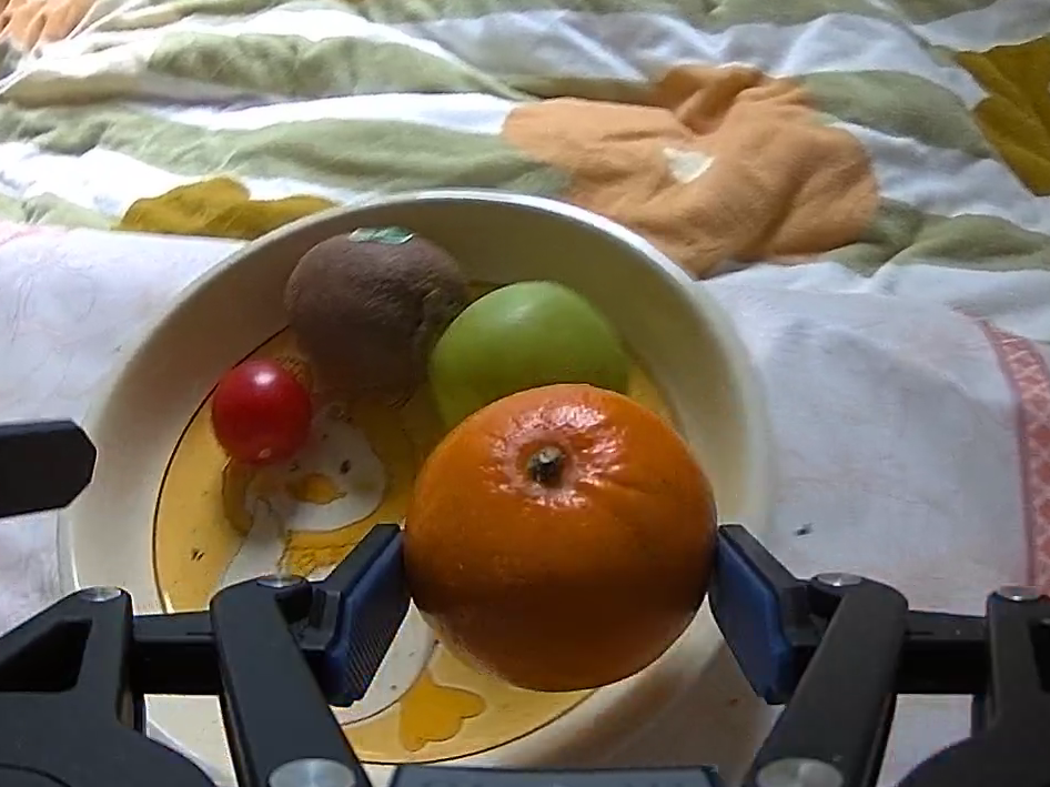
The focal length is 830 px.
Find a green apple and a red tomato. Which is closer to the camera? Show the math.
Green apple: at (525, 336), depth ≈ 20.8 cm
Red tomato: at (260, 401), depth ≈ 23.1 cm
Depths: 20.8 < 23.1
Closer to the camera: green apple
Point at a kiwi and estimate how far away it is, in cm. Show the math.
Position in the image: (371, 296)
Edges: (324, 384), (410, 232)
Size in pixels = √((410 - 324)² + (384 - 232)²) = 175 px
True size ≈ 5.4 cm
Depth = focal length · true size / size in pixels = 830 · 5.4 / 175 = 25.6 cm
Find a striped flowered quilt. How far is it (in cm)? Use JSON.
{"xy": [833, 70], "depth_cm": 62.7}
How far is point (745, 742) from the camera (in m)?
0.186
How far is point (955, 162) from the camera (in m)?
0.568
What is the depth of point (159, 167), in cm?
69.6
